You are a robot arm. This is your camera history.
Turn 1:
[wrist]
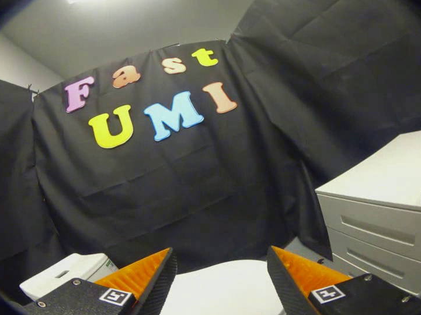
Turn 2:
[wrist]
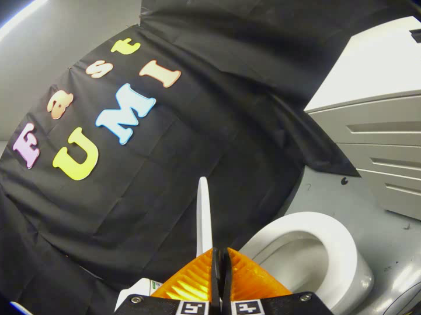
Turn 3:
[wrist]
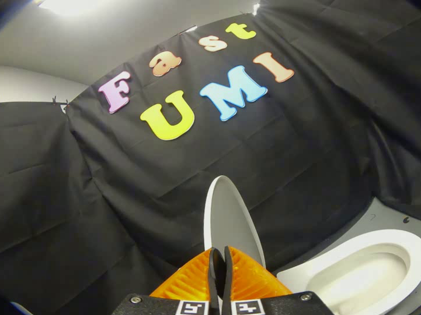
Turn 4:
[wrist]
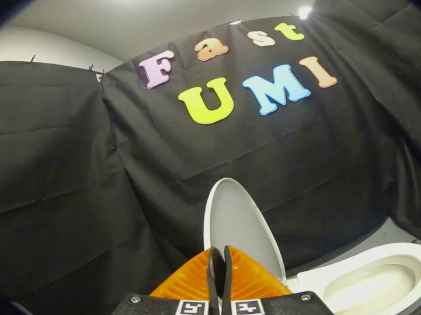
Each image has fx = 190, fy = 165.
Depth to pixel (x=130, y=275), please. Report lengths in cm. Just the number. 65.5
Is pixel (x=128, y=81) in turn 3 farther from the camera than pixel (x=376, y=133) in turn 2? yep
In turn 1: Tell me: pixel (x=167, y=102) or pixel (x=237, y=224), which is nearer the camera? pixel (x=237, y=224)
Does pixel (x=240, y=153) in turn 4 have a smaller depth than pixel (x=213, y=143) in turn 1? yep
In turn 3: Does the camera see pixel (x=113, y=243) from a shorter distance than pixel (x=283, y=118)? yep
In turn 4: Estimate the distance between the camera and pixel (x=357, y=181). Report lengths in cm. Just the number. 89.5
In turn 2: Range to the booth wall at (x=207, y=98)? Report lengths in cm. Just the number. 112.8
